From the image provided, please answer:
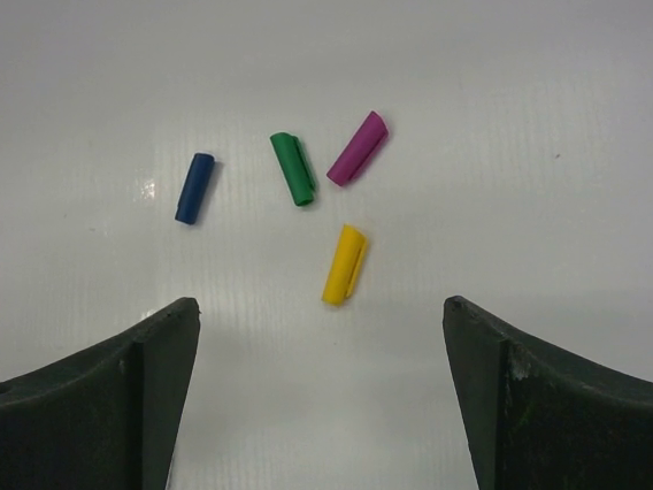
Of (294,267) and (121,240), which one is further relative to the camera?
(121,240)

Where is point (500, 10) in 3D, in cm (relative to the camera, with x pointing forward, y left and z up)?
(23.9, -9.1, 12.3)

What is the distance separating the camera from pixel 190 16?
11.23 inches

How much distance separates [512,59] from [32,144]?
0.992ft

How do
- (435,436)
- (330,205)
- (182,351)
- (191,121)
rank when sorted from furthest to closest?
(191,121) → (330,205) → (435,436) → (182,351)

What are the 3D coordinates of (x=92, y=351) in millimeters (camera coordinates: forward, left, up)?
(98, 52, -23)

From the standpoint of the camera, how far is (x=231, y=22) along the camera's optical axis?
0.910ft

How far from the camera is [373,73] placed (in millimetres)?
251

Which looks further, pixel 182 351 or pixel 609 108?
pixel 609 108

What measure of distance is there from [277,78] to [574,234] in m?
0.180

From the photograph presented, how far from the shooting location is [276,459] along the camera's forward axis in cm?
23.5

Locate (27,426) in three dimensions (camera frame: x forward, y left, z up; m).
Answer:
(0.063, 0.043, -0.026)

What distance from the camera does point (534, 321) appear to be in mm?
215

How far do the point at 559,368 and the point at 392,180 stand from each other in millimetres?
166

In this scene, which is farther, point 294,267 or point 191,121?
point 191,121

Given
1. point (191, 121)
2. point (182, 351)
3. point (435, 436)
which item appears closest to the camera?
point (182, 351)

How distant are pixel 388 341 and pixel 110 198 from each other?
0.626ft

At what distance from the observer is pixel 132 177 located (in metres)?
0.279

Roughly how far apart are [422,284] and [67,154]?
24.1cm

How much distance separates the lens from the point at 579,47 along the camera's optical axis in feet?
0.745

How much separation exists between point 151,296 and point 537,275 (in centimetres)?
21.2

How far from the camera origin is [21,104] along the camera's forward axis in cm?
30.8

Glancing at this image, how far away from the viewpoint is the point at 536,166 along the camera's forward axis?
0.224 m
